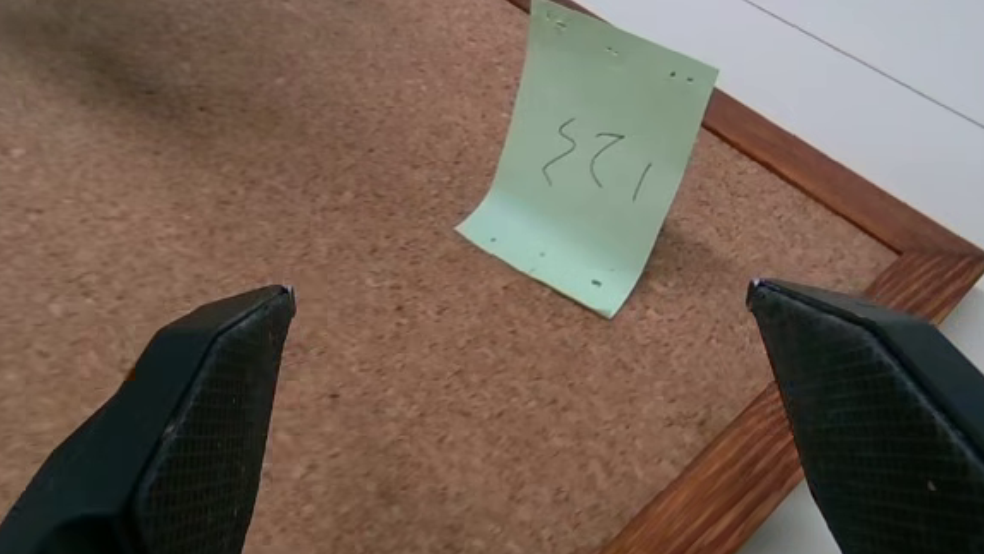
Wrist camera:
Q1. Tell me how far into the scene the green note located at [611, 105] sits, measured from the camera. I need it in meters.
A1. 0.168 meters

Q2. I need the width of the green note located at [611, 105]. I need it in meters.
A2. 0.049 meters

